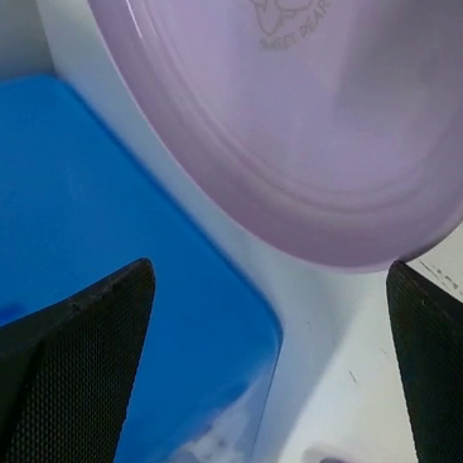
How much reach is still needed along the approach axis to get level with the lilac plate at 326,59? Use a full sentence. Looking down the gripper's axis, the fingertips are behind the lilac plate at 326,59 by 2.4 inches.
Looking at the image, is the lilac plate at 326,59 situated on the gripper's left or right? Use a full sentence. The side of the gripper that the lilac plate at 326,59 is on is the right.
